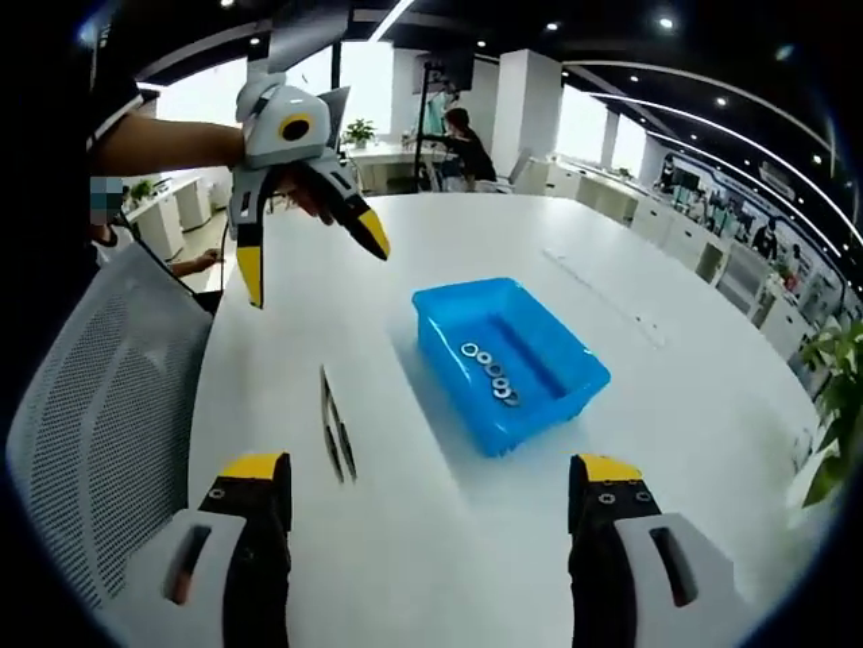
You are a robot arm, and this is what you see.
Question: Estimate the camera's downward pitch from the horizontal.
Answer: 39 deg

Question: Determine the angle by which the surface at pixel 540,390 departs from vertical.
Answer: 89 deg

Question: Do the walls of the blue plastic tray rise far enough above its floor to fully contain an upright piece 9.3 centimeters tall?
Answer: no

